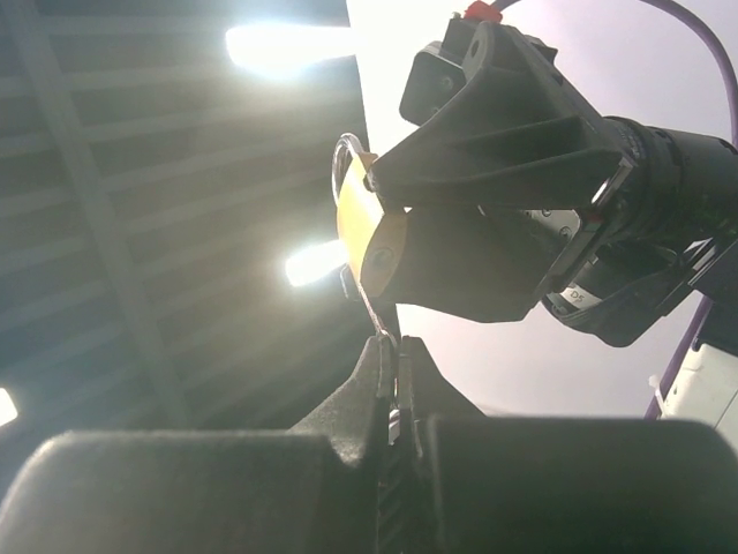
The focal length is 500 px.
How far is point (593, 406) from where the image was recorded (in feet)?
2.390

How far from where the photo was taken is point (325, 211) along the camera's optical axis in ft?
8.947

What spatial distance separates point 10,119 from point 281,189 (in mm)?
1092

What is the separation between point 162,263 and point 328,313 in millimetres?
1015

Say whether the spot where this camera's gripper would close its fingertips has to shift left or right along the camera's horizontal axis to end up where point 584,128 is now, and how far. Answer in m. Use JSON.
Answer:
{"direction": "right", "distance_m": 0.072}

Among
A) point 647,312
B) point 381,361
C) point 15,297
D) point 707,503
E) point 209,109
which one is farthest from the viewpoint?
point 209,109

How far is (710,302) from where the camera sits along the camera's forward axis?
226mm

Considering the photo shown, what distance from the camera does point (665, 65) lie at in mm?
497

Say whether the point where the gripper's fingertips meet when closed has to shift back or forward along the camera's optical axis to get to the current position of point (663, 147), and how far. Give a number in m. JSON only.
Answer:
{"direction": "forward", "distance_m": 0.065}

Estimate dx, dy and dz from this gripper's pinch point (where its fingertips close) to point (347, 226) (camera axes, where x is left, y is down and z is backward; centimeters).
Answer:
(1.0, -3.5, -1.4)

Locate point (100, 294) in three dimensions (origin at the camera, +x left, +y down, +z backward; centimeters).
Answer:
(97.8, 6.6, -189.9)

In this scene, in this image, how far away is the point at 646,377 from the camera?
650 millimetres

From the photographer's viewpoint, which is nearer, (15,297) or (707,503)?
(707,503)

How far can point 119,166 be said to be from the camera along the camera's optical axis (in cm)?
190.3

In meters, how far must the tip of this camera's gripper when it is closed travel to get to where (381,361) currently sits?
0.032

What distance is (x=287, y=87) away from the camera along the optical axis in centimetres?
243.6

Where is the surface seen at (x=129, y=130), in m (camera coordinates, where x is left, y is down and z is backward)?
(0.883, -0.541, -1.919)

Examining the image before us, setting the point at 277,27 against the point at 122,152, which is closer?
the point at 122,152

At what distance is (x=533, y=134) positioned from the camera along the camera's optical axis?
16.7 cm

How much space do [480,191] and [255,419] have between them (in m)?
2.538

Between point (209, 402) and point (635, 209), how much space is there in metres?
2.321

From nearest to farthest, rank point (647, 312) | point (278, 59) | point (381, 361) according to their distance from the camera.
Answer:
point (381, 361) < point (647, 312) < point (278, 59)

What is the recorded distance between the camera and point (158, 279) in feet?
6.752

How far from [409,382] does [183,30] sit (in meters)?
2.300

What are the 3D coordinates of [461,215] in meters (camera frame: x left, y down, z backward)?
(-0.031, -0.021, -0.167)

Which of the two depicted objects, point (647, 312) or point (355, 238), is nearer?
point (355, 238)

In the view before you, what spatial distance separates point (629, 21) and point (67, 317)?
1.914 metres
